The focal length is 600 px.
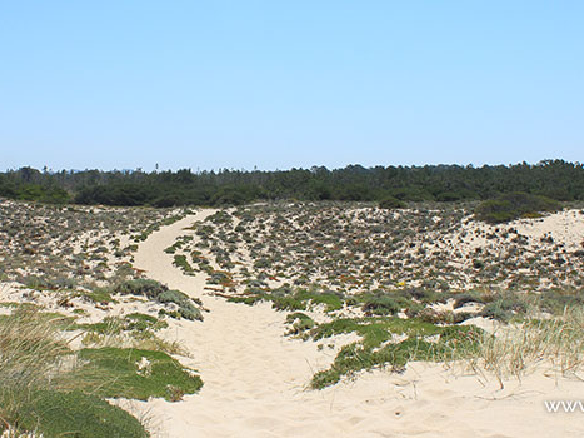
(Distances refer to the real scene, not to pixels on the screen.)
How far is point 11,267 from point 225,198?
33971mm

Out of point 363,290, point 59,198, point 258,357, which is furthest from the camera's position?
point 59,198

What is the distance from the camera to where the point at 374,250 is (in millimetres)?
33345

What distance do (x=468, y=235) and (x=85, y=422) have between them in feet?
105

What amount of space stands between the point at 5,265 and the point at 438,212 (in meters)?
27.5

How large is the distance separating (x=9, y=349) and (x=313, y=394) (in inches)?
137

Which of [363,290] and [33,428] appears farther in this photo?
[363,290]

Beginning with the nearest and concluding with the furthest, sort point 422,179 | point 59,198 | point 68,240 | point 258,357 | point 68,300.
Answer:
point 258,357
point 68,300
point 68,240
point 59,198
point 422,179

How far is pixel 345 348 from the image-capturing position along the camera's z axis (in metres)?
9.01

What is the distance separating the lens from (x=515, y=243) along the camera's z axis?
32991 mm

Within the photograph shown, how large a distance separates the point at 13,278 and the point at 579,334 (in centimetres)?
1557

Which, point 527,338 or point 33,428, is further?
point 527,338

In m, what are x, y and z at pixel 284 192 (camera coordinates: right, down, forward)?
(-0.91, -2.85, 63.70)

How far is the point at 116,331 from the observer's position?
10.1 metres

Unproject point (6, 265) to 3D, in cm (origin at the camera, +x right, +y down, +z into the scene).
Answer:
(-1124, 186, 2242)

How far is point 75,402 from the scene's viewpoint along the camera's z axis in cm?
489

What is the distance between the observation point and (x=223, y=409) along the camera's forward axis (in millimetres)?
6456

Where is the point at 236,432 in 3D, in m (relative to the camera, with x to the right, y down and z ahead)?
(-0.52, 2.01, 5.61)

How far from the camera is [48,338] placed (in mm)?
6453

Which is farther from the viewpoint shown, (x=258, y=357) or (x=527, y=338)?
(x=258, y=357)

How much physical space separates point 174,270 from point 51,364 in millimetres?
21282

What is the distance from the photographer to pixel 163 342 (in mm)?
9845

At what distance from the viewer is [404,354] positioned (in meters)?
7.82
